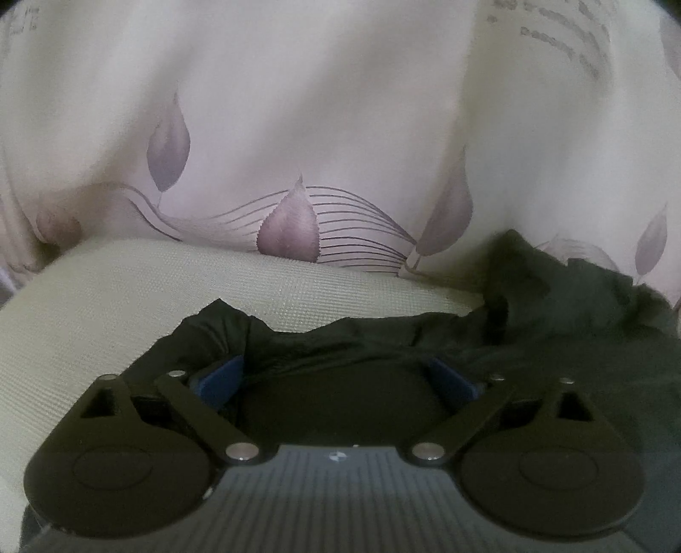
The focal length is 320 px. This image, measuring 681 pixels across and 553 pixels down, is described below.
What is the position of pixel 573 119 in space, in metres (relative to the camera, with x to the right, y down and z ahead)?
(0.181, -0.125, 0.165)

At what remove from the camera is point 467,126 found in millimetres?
188

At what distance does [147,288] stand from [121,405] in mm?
195

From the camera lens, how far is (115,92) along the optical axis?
0.633ft

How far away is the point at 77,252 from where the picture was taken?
26.6 cm

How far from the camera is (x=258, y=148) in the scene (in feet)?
0.79

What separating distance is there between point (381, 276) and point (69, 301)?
11.22 inches

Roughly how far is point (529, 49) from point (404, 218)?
6.74 inches

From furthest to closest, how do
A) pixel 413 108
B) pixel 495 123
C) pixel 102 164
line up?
pixel 102 164, pixel 413 108, pixel 495 123

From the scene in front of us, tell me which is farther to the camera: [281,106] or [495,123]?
[281,106]

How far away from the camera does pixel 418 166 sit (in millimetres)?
228

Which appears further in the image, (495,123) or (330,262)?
(330,262)

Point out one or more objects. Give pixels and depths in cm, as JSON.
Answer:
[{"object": "beige woven cushion", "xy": [127, 297], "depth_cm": 22.1}, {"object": "black garment", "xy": [553, 340], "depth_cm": 15.2}]

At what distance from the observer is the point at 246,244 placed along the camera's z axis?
0.963 ft

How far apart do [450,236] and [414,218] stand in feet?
0.11

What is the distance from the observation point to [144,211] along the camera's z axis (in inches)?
11.26

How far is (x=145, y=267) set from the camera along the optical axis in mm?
255

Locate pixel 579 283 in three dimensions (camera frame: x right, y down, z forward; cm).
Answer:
(16.1, 0.0, 16.3)
